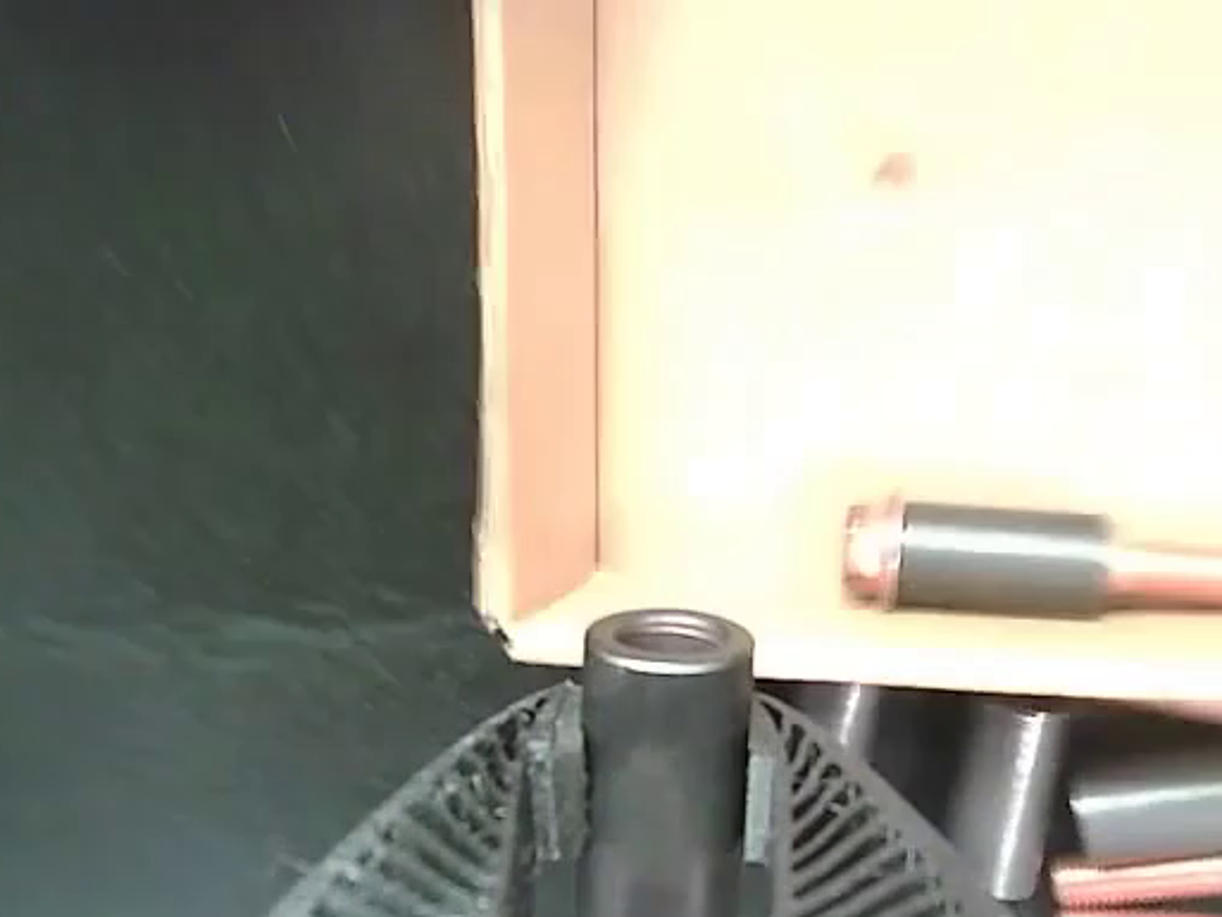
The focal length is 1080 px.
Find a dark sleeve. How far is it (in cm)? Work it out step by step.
Location: (665, 813)
Endpoints: (592, 785), (747, 791)
Size in the image = sqrt((747 - 592)^2 + (791 - 785)^2) = 155 px
True size ≈ 1.8 cm
Distance = focal length * true size / size in the image = 1080 * 1.8 / 155 = 12.5 cm
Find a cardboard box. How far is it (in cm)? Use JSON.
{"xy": [534, 310], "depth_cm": 19.4}
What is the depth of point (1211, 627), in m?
0.191
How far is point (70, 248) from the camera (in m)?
0.272
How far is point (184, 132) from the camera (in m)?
0.258
